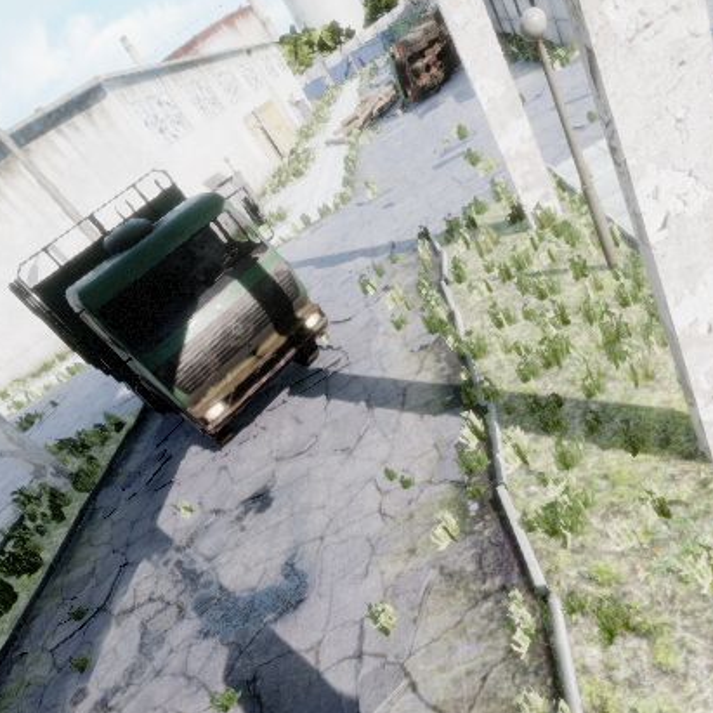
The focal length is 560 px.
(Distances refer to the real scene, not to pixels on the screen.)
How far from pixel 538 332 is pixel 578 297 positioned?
3.66 feet

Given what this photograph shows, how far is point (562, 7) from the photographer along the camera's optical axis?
67.8 ft

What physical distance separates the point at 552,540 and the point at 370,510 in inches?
101

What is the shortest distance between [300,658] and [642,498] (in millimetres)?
3838

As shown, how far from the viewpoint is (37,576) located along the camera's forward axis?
1112cm

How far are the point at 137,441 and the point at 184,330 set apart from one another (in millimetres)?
6265

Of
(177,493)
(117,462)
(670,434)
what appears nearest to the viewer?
(670,434)

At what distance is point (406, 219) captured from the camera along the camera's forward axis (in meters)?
16.2

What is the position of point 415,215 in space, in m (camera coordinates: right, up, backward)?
(1.71, 3.76, -15.94)

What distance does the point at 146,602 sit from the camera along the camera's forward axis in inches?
321

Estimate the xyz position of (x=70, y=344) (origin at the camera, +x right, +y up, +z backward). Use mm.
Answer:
(-6854, 175, -14295)

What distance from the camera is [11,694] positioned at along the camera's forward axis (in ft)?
27.0

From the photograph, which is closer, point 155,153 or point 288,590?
point 288,590

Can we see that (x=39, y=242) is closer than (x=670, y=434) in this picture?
No

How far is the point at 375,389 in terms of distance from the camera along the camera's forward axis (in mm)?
9386

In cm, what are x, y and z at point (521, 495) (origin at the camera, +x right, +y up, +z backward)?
(178, -150, -569)

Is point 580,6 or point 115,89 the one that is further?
point 115,89

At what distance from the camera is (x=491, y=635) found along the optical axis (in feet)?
15.0

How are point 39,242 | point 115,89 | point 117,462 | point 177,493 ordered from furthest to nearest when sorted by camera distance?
point 39,242 → point 115,89 → point 117,462 → point 177,493

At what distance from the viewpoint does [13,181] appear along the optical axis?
2744cm

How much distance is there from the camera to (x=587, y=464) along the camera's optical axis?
218 inches

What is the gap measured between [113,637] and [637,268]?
8.99 metres

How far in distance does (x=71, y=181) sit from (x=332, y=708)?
27.8 meters
